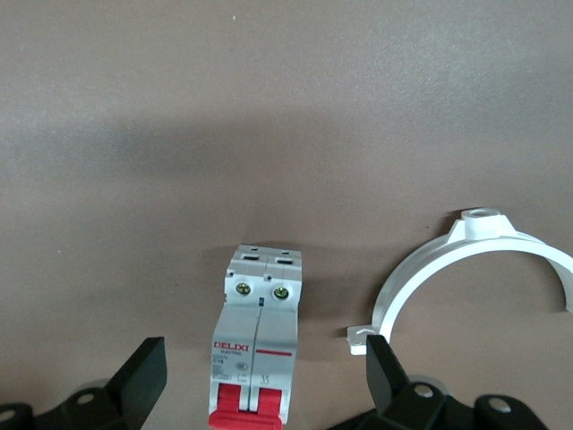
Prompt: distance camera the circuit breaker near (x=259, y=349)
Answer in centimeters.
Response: Around 14.7 centimeters

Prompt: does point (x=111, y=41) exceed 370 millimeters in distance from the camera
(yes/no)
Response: No

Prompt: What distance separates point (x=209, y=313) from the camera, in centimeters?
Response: Around 21.6 centimeters

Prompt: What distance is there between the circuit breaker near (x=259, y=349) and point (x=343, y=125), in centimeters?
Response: Around 11.7 centimeters

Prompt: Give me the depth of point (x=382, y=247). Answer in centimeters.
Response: Around 19.9 centimeters

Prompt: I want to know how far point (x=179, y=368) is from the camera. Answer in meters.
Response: Around 0.229 meters

